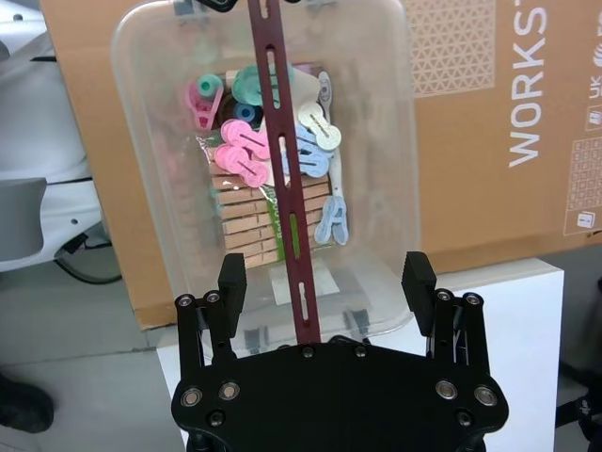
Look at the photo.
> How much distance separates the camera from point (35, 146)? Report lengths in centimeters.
approx. 48.7 cm
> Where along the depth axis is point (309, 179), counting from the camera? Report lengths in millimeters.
approx. 399 mm
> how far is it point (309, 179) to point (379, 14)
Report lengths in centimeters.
approx. 18.5 cm
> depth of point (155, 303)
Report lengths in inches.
approx. 17.2 in
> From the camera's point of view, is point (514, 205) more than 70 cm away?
no
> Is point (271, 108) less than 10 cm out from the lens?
no
